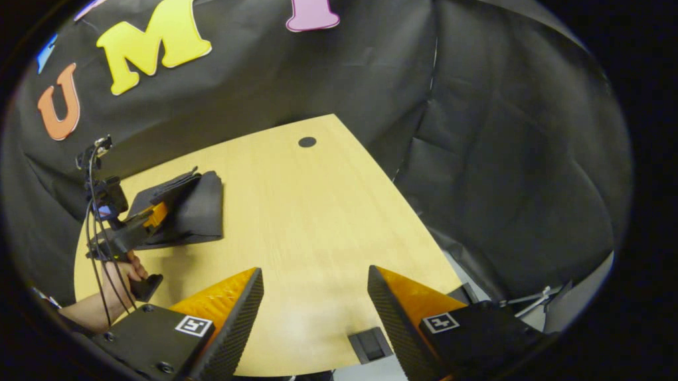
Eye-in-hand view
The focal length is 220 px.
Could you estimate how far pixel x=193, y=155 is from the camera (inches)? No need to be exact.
About 25 inches.
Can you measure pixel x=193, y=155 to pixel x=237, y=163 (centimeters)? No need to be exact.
I'd say 23 centimeters.
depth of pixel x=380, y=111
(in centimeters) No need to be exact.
It's 76 centimeters away.
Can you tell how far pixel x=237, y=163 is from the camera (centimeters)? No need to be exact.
Approximately 59 centimeters.
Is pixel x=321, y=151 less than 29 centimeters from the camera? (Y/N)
N
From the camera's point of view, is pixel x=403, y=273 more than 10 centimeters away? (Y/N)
Y
